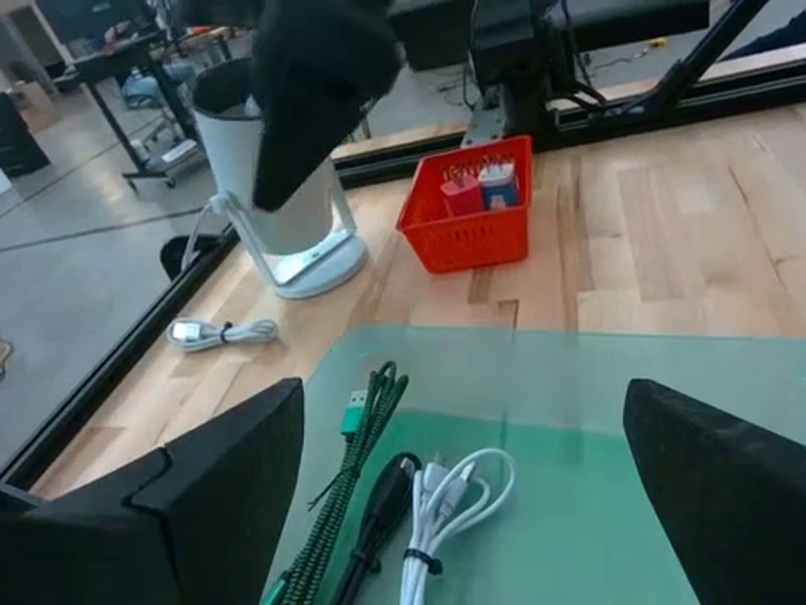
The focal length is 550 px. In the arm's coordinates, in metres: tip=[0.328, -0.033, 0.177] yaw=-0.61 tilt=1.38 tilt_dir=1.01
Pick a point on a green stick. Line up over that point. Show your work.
Green stick: at (358, 441)
Where the gripper would land: below the picture
Offset right in the picture ≈ -0.077 m
Offset up in the picture ≈ 0.144 m
Picture right, in the arm's axes = (cos(yaw), sin(yaw)) = (cos(-0.61), sin(-0.61)) = (0.820, -0.573)
Picture up, in the arm's axes = (-sin(yaw), cos(yaw)) = (0.573, 0.820)
Move = offset right × picture right + offset up × picture up = -0.077 × (0.820, -0.573) + 0.144 × (0.573, 0.820) = (0.019, 0.162) m
Goal = tip + move = (0.328, -0.033) + (0.019, 0.162) = (0.347, 0.129) m
Length of the move = √(0.019² + 0.162²) = 0.163 m
Already lined up (within 0.02 m)? 0.163 ≥ 0.02, so no
